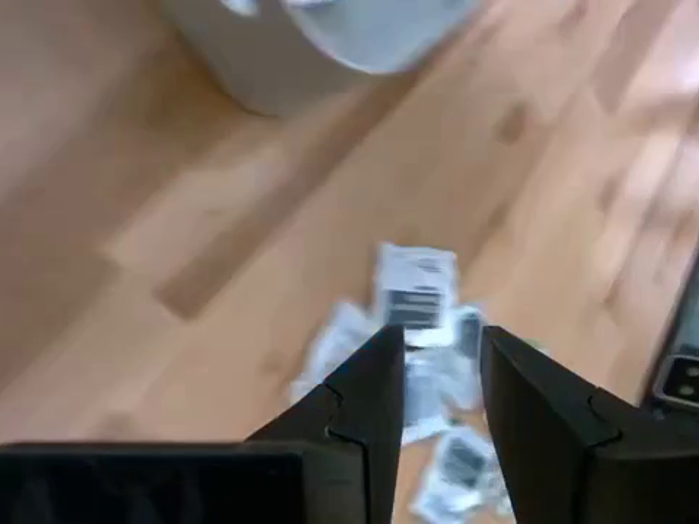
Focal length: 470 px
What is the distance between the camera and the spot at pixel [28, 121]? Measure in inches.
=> 6.8 in
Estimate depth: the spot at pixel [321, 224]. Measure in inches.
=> 8.9 in
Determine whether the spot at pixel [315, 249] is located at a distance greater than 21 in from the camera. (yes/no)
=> No
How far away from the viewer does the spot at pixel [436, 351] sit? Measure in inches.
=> 10.1 in
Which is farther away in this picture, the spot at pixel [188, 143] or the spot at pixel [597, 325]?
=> The spot at pixel [597, 325]
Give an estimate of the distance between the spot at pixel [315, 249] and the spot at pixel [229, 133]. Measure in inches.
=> 2.5 in
